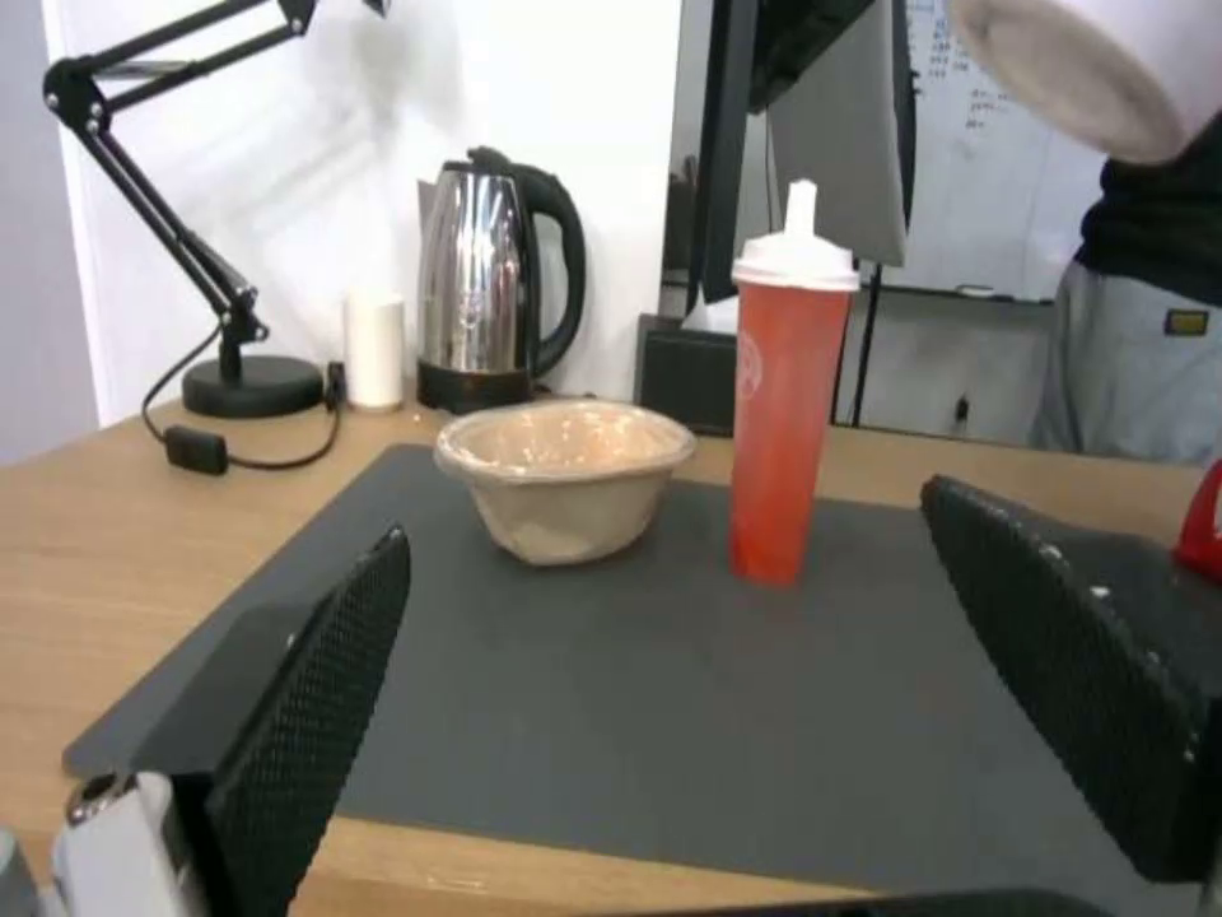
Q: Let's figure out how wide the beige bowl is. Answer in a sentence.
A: The real width of the beige bowl is roughly 0.146 meters.
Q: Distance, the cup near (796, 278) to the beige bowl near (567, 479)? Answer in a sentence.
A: The actual distance between the cup near (796, 278) and the beige bowl near (567, 479) is close to 0.176 meters.
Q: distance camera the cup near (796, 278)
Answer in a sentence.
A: The depth at the cup near (796, 278) is 0.402 meters.
